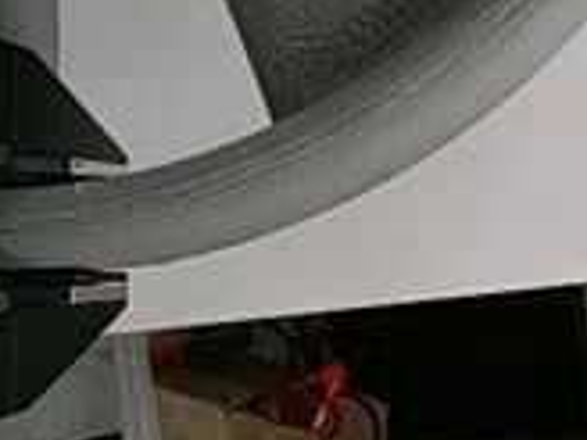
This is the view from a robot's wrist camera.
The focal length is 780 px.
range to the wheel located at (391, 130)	12 centimetres
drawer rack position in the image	no drawer rack in view
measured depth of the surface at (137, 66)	46 centimetres
